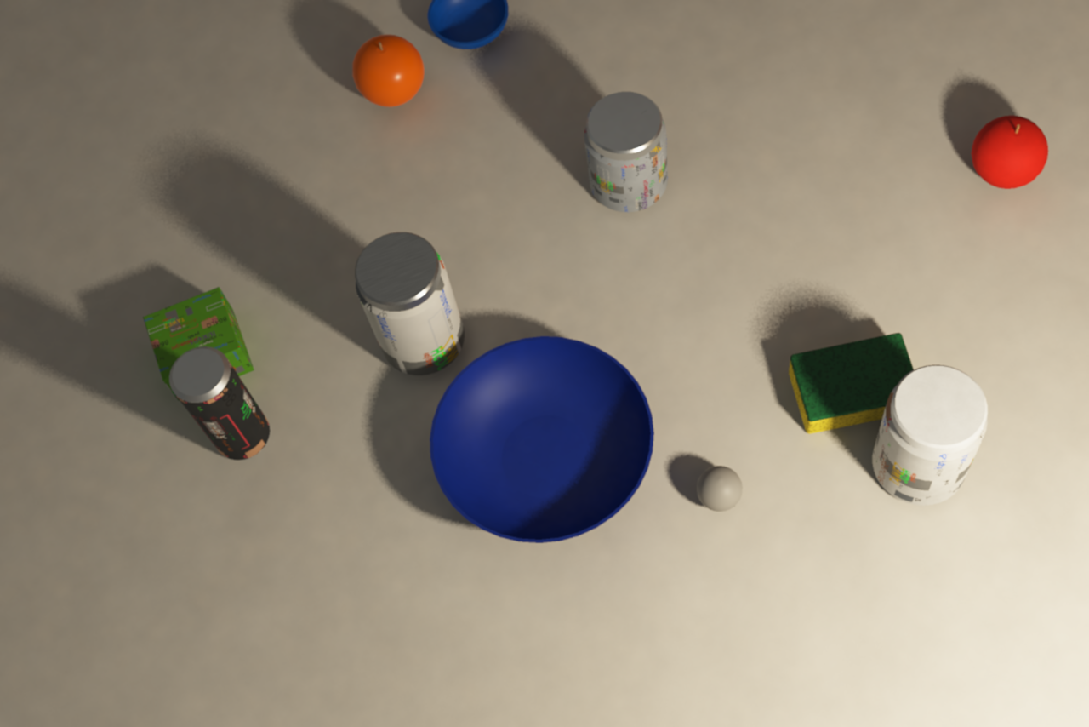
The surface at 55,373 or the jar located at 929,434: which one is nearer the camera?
the jar located at 929,434

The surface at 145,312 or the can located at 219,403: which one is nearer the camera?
the can located at 219,403

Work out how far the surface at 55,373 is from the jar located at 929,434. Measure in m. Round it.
0.8 m

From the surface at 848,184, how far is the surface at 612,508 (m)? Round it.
0.4 m

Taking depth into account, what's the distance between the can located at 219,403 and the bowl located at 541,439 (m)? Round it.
0.3 m

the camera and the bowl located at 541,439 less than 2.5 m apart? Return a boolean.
true

